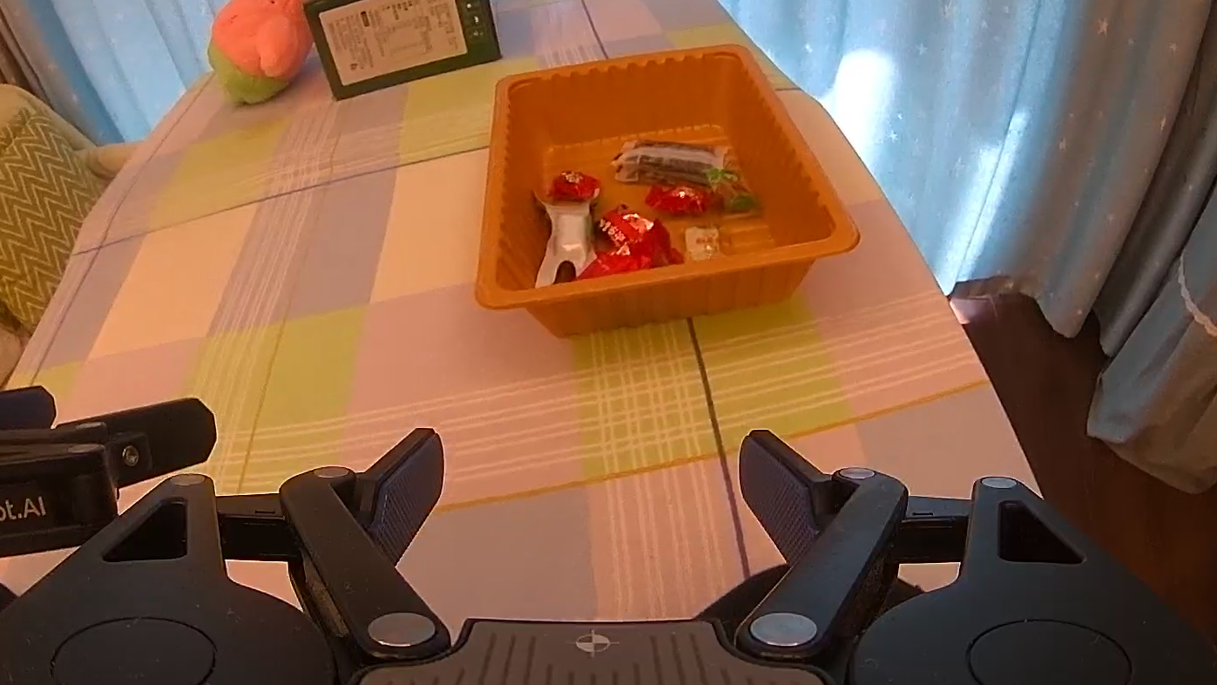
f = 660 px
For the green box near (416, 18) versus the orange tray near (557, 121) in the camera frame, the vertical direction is up.
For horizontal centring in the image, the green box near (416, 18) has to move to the right.
